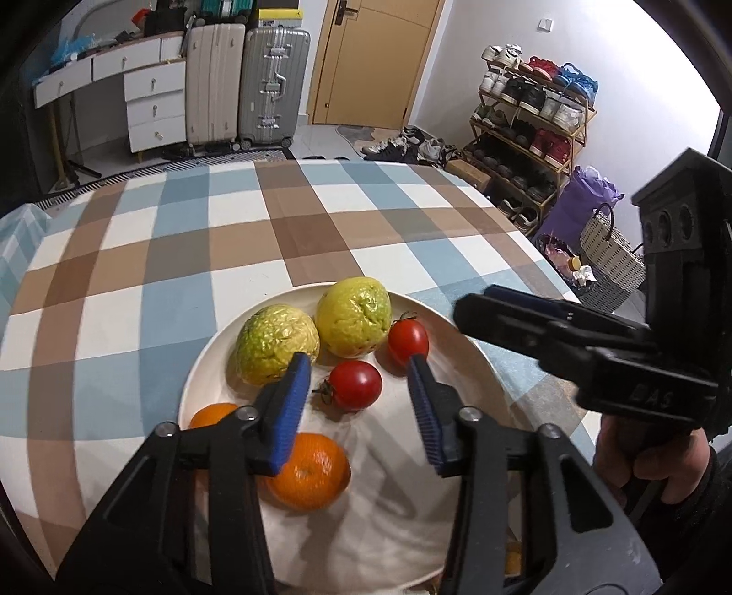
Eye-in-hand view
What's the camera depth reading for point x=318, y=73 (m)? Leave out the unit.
1.735

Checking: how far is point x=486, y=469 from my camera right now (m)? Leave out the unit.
0.053

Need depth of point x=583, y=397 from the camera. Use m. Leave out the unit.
0.095

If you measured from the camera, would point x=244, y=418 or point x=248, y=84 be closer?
point x=244, y=418

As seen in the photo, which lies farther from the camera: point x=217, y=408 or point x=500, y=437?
point x=217, y=408

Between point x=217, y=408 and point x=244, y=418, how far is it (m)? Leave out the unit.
0.073

